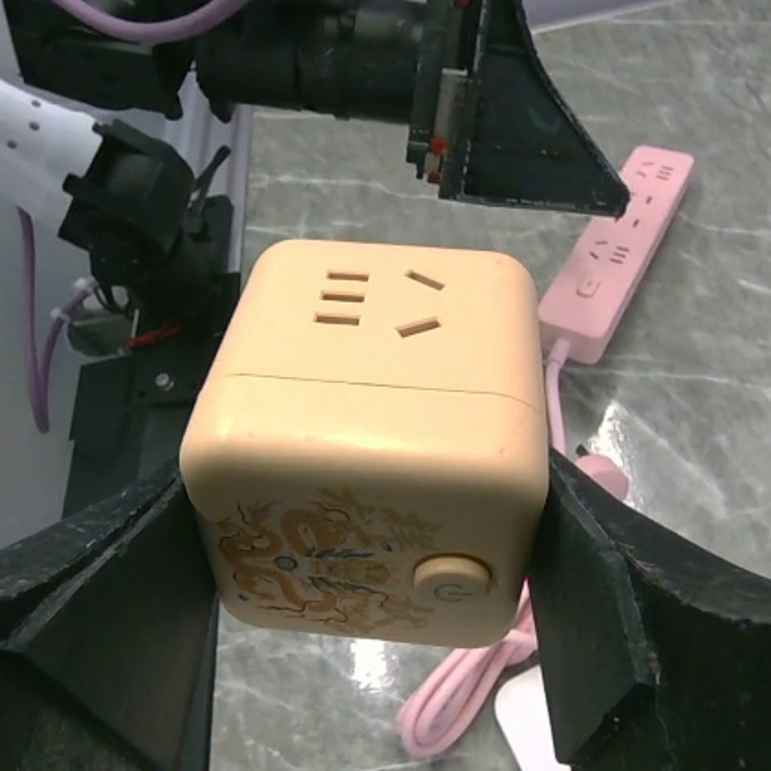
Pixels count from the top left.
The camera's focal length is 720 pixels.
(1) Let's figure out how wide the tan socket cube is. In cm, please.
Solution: ~5.4 cm.
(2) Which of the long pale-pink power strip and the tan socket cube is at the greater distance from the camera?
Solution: The long pale-pink power strip.
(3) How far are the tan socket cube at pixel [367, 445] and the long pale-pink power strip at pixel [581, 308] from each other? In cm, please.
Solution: ~34.5 cm.
